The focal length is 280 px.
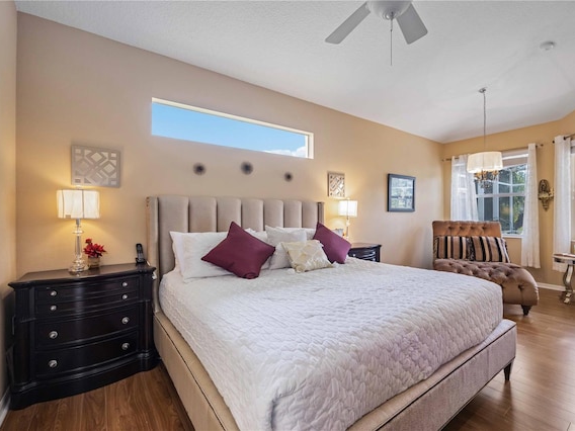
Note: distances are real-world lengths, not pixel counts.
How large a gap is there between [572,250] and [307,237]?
4369 mm

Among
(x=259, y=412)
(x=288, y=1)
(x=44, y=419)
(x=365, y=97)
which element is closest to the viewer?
(x=259, y=412)

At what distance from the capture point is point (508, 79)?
3529mm

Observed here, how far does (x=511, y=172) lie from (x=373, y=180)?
282cm

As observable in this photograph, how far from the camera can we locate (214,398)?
1.30 m

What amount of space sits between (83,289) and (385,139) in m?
4.66

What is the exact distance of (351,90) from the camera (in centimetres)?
373

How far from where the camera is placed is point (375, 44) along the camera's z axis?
2.84 metres

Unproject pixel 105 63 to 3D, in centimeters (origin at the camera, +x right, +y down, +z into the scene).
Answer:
(-166, -140, 263)

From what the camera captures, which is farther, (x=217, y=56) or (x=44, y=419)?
(x=217, y=56)

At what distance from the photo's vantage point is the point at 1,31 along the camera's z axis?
1.94m

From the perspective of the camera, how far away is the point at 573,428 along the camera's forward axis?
1.62 meters

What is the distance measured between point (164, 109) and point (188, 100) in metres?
0.27

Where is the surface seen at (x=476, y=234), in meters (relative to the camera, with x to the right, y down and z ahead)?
(3.24, 0.32, 4.66)

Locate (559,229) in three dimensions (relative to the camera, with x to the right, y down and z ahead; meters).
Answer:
(4.29, 0.21, 4.24)

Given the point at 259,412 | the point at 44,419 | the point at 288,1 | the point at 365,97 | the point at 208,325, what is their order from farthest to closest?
1. the point at 365,97
2. the point at 288,1
3. the point at 44,419
4. the point at 208,325
5. the point at 259,412

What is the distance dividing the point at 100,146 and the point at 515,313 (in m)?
5.12

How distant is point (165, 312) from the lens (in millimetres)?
2365

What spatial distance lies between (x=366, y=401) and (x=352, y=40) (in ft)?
9.96

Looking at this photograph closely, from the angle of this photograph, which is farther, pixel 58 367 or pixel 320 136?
pixel 320 136

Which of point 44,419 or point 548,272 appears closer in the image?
point 44,419

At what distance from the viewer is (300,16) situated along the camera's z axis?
2.47m

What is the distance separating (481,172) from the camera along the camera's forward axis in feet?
12.6
